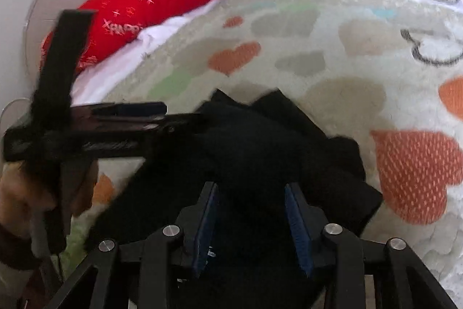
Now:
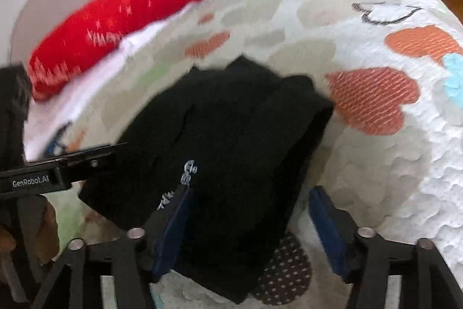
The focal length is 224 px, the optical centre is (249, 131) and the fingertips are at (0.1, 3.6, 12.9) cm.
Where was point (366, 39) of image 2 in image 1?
[418, 87]
